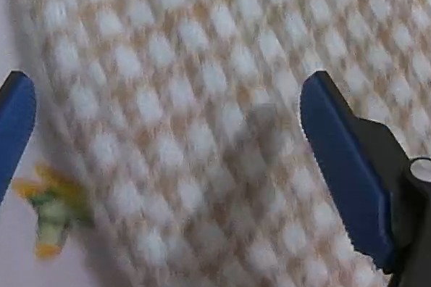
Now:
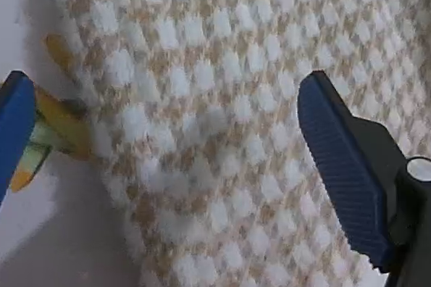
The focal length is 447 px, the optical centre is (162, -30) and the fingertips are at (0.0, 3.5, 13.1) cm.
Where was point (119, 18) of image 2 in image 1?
[97, 102]
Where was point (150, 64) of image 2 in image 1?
[134, 141]
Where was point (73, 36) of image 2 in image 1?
[59, 120]
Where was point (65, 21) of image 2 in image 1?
[52, 110]
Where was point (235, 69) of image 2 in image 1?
[238, 125]
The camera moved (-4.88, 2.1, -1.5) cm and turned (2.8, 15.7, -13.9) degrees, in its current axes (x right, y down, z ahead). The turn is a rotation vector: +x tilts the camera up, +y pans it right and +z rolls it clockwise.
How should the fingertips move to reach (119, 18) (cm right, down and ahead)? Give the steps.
In image 1: (97, 102)
Lens distortion: small
Corrected for the turn = (97, 102) rotated by (-2.8, -15.7, 13.9) degrees = (-75, 102)
Disparity in x = -75 - 119 = -194 px
Pixels from centre = -75 - 162 = -237 px
Depth = (focal length * move right - pixels from centre * move ahead) / disparity = (447 * (-4.88) - (-237) * (-1.5)) / (-194) = (-2181.36 - 355.5) / (-194) = -2536.86 / (-194) = 13.1 cm
Right of the camera = (x - centre x) * depth / focal length = (119 - 162) * 13.1 / 447 = -1.3 cm
Down from the camera = (y - centre y) * depth / focal length = (18 - (-30)) * 13.1 / 447 = 1.4 cm
Offset = (right, down, depth) - fingertips = (-1.3, 1.4, 13.1) - (0.0, 3.5, 13.1) = (-1.3, -2.1, 0.0) cm
Is that point where the fingertips would close? no
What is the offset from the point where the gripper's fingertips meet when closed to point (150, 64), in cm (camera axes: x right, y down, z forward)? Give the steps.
In image 1: (134, 141)
Lens distortion: large, but it mostly cancels out here
Corrected for the turn = (134, 141) rotated by (-2.8, -15.7, 13.9) degrees = (-43, 151)
Disparity in x = -43 - 150 = -193 px
Pixels from centre = -43 - 162 = -205 px
Depth = (focal length * move right - pixels from centre * move ahead) / disparity = (447 * (-4.88) - (-205) * (-1.5)) / (-193) = (-2181.36 - 307.5) / (-193) = -2488.86 / (-193) = 12.9 cm
Right of the camera = (x - centre x) * depth / focal length = (150 - 162) * 12.9 / 447 = -0.3 cm
Down from the camera = (y - centre y) * depth / focal length = (64 - (-30)) * 12.9 / 447 = 2.7 cm
Offset = (right, down, depth) - fingertips = (-0.3, 2.7, 12.9) - (0.0, 3.5, 13.1) = (-0.3, -0.8, -0.2) cm
Is that point where the fingertips would close? yes
